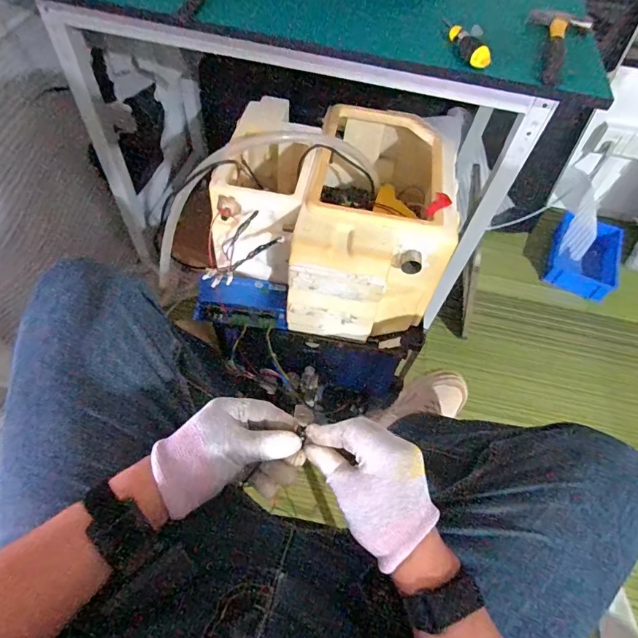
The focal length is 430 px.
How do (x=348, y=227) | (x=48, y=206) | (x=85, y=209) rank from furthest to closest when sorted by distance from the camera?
(x=85, y=209) → (x=48, y=206) → (x=348, y=227)

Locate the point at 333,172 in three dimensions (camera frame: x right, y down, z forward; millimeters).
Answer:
(30, -308, 908)

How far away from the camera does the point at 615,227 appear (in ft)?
4.929

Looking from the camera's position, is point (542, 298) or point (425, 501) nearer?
point (425, 501)

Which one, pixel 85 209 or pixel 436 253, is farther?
pixel 85 209

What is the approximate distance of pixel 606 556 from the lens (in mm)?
371

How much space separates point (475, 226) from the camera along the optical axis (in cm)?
90.0

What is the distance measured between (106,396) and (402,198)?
767 mm

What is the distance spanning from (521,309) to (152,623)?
51.02 inches

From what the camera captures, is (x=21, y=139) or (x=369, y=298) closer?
(x=369, y=298)

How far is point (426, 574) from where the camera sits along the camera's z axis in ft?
1.042

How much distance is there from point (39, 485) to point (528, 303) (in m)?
1.356

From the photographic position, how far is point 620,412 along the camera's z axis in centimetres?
116.1

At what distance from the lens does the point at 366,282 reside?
619 millimetres

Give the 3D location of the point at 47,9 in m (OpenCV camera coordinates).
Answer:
(-0.479, -0.546, 0.762)

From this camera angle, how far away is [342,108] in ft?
2.642

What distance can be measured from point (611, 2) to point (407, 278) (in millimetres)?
1055

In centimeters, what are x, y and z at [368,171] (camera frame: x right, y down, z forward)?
(9.2, -27.5, 80.2)

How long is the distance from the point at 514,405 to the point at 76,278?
1.079 meters

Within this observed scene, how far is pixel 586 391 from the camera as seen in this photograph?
120.4 centimetres

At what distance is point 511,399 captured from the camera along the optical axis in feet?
3.804

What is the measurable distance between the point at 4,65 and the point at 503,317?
4.355ft

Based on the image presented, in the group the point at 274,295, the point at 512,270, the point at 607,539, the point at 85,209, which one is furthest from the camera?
the point at 512,270
